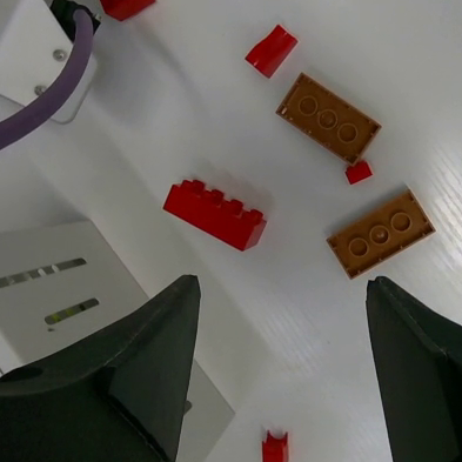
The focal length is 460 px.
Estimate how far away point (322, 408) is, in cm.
33.3
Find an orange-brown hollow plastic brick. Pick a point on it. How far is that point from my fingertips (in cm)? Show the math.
Where the fingertips would meet: pixel (282, 285), depth ≈ 14.9 cm
Orange-brown hollow plastic brick: pixel (309, 107), depth ≈ 30.7 cm
Forward = object depth - fingertip depth = 30.7 - 14.9 = 15.8 cm
Right of the fingertips ≈ 1.5 cm
Down from the fingertips ≈ -9.5 cm
Distance = √(forward² + right² + down²) = √(15.8² + 1.5² + (-9.5)²) = 18.5 cm
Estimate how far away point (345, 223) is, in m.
0.316
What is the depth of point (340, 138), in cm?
30.1
